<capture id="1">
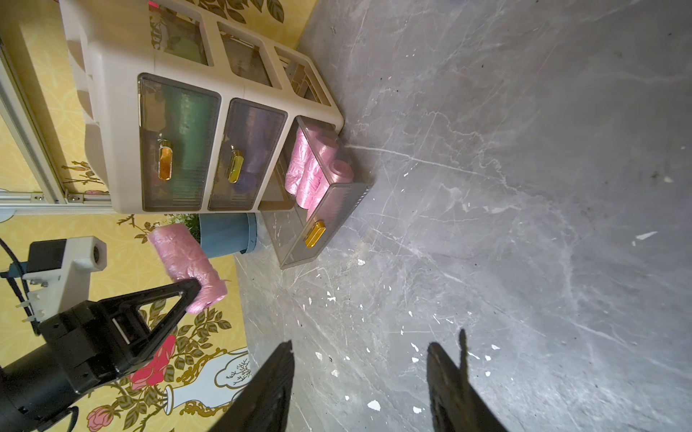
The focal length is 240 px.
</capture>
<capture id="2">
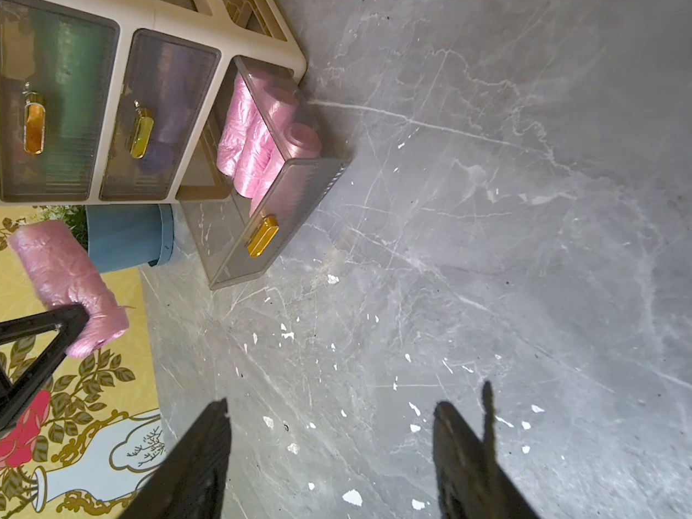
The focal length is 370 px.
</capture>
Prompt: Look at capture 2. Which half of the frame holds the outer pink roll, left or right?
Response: left

